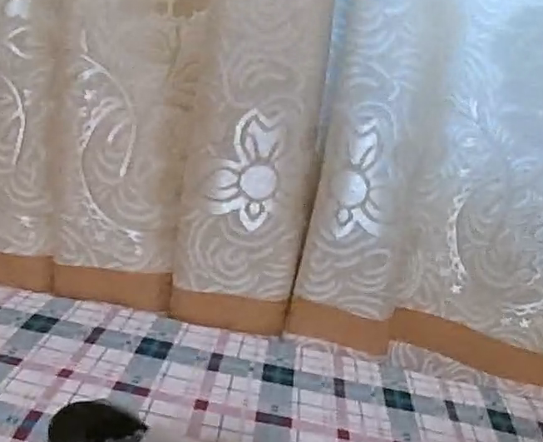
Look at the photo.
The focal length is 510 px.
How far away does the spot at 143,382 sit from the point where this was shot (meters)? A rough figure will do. 0.29 meters
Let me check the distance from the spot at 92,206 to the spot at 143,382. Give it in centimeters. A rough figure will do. 14 centimeters
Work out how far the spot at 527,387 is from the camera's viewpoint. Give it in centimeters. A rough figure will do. 38 centimeters
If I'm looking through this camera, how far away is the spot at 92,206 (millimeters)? 359 millimeters
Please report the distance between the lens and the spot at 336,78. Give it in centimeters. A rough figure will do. 32 centimeters
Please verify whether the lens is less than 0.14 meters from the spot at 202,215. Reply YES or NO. NO
